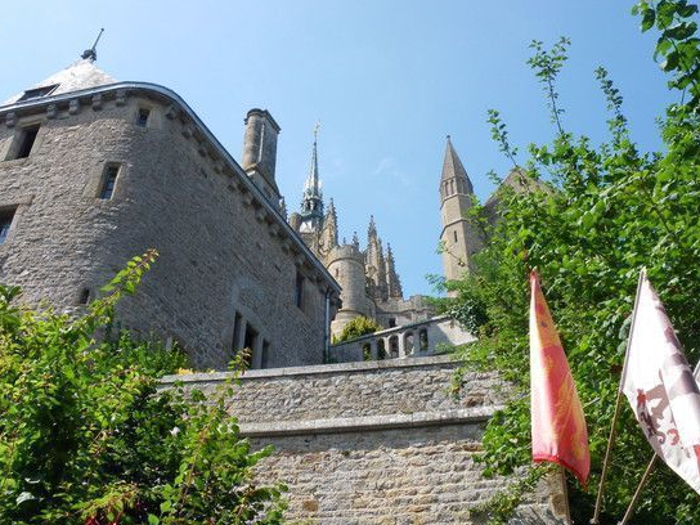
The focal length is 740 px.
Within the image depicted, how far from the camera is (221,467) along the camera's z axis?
19.1ft

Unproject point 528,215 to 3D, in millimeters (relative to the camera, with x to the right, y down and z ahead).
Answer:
(1760, -464, 7294)

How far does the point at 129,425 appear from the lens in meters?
6.82

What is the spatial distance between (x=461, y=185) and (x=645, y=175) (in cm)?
3754

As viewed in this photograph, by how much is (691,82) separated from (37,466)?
5.76 metres

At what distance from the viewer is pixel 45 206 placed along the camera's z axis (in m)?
14.1

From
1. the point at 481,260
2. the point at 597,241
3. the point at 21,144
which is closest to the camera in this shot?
the point at 597,241

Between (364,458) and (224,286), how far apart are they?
7.52 meters

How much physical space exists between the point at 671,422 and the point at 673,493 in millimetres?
3599

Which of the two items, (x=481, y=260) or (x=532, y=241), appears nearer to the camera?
(x=532, y=241)

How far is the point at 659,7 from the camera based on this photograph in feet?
18.4

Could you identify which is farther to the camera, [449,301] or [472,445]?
[449,301]

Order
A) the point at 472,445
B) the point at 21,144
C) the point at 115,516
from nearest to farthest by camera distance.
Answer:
the point at 115,516 → the point at 472,445 → the point at 21,144

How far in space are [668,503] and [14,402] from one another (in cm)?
612

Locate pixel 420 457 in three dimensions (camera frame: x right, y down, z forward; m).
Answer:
(0.82, 2.28, 8.59)

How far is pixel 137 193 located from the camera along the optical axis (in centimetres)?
1409

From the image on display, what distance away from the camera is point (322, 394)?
9682 millimetres

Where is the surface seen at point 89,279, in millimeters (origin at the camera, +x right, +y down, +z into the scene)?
(-4538, 302, 12741)

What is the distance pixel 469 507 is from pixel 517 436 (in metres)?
1.32

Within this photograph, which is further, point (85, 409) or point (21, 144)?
point (21, 144)

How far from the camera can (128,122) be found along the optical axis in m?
15.2

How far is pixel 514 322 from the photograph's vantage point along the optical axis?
31.6ft

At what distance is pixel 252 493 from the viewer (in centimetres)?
575
